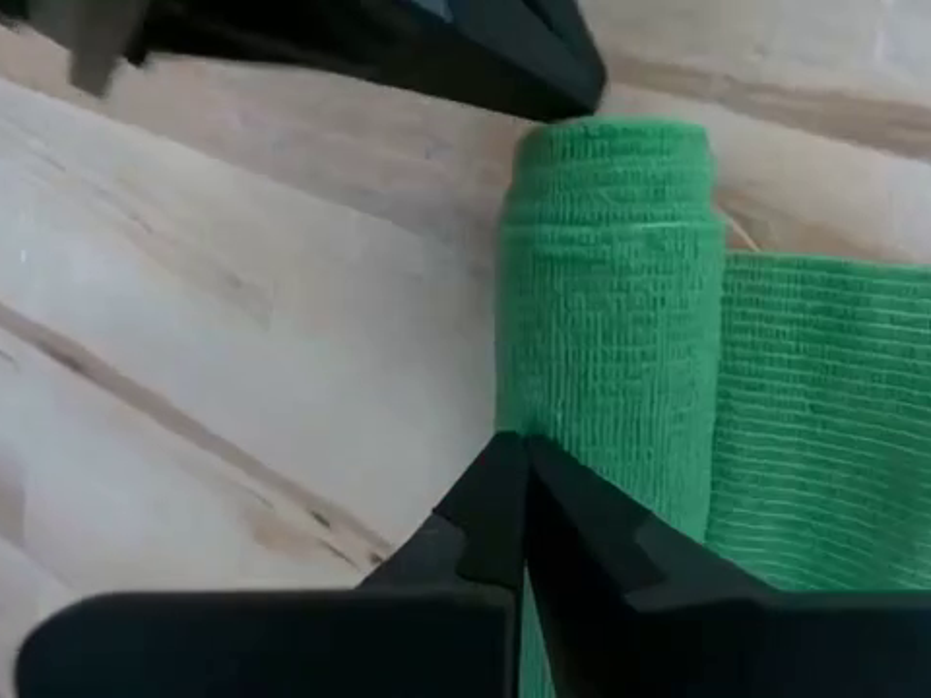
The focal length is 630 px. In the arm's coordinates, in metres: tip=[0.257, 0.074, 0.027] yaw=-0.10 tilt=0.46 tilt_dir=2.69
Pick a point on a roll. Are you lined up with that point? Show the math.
Roll: at (609, 330)
Going straight down, the gripper lands at: (583, 402)
Error right in the picture ≈ 0.012 m
Error up in the picture ≈ 0.022 m
Picture right, in the arm's axes = (cos(yaw), sin(yaw)) = (cos(-0.10), sin(-0.10)) = (0.995, -0.100)
Picture up, in the arm's axes = (-sin(yaw), cos(yaw)) = (0.100, 0.995)
Move = error right × picture right + error up × picture up = 0.012 × (0.995, -0.100) + 0.022 × (0.100, 0.995) = (0.014, 0.021) m
Goal = tip + move = (0.257, 0.074) + (0.014, 0.021) = (0.271, 0.095) m
Length of the move = √(0.014² + 0.021²) = 0.025 m
Lined up (within 0.02 m)? 0.025 ≥ 0.02, so no
